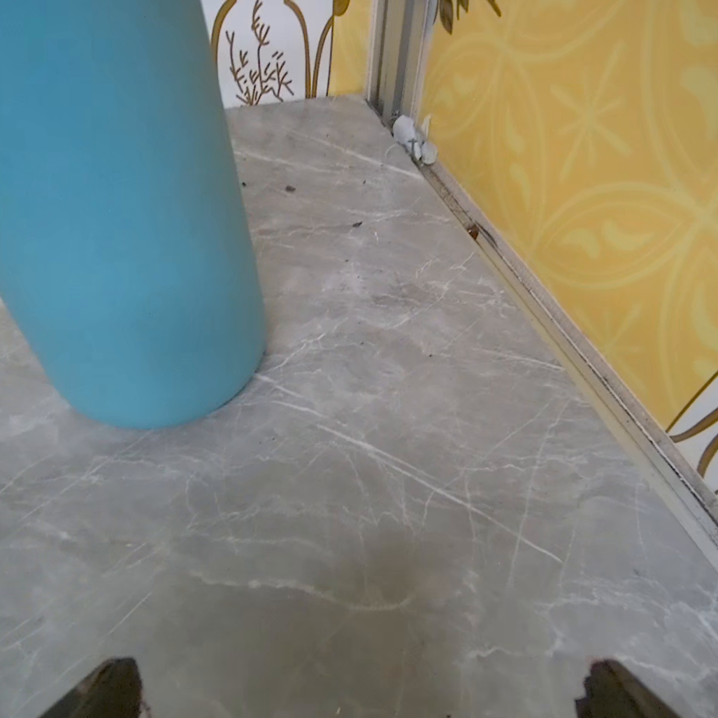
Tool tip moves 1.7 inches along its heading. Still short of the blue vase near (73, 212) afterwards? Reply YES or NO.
YES
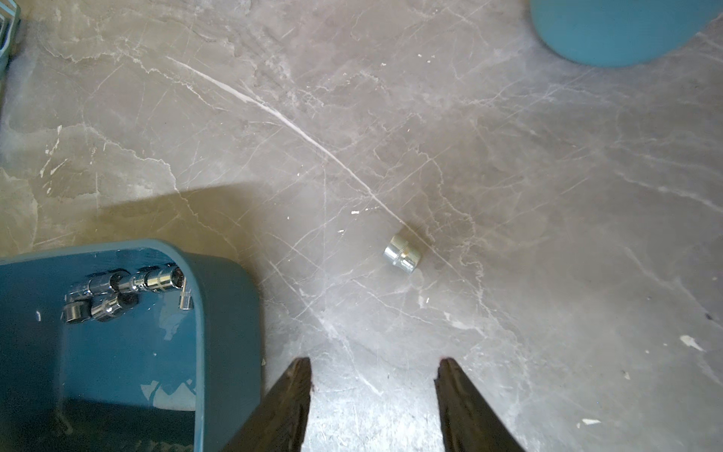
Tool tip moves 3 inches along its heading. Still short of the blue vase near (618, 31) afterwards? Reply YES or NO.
YES
